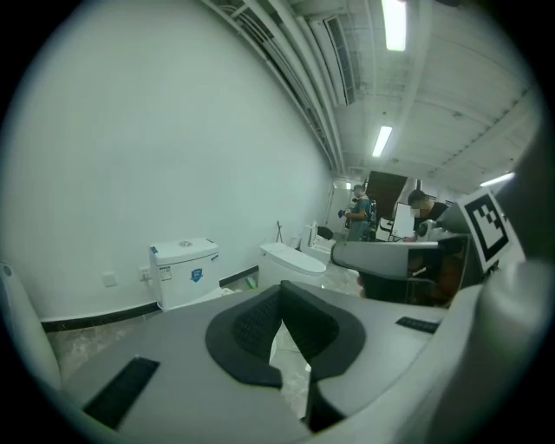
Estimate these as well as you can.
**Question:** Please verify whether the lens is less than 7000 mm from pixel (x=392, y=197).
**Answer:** Yep

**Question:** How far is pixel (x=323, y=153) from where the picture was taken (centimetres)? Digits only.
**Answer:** 313.5

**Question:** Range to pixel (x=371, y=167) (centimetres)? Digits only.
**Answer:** 337.9

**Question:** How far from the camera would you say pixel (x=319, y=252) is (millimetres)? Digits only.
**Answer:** 1997

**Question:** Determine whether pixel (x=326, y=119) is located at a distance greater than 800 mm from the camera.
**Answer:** Yep

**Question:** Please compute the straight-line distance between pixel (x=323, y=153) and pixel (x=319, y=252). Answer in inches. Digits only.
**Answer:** 103.5

